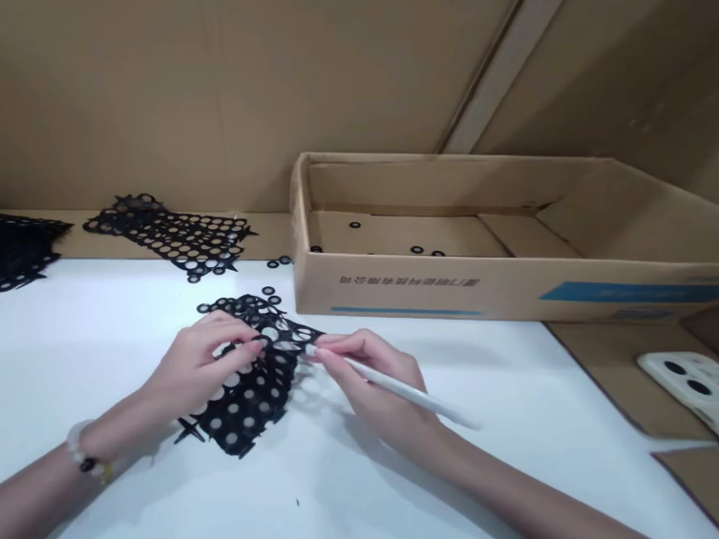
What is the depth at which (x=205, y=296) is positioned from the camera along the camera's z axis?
0.38 m

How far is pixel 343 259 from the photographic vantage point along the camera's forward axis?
0.978 feet

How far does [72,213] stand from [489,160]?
2.480 feet

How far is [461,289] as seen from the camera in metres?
0.36

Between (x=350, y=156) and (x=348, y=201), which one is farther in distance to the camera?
(x=348, y=201)

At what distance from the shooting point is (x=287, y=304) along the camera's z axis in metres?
0.40

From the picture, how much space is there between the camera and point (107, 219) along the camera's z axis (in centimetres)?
43.3

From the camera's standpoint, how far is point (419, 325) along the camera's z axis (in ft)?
1.42

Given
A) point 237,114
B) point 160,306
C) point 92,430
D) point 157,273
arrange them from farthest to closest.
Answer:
point 237,114 → point 157,273 → point 160,306 → point 92,430

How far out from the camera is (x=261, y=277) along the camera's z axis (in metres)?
0.43

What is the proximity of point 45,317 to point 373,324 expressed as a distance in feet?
1.39

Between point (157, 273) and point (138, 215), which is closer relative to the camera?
point (157, 273)

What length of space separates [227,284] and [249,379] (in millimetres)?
180

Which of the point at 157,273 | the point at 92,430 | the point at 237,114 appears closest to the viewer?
the point at 92,430

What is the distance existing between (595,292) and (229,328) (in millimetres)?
379

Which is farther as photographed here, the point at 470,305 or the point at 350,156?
the point at 350,156

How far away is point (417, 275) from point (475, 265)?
5.4 cm

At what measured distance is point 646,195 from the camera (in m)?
0.50

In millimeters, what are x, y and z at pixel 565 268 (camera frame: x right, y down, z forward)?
(192, -2, 357)

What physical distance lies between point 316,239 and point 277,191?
0.16 metres

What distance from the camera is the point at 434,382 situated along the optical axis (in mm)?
381

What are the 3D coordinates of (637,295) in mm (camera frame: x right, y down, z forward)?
(276, 34, 401)

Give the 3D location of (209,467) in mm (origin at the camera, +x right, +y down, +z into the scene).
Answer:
(-129, 230, 244)
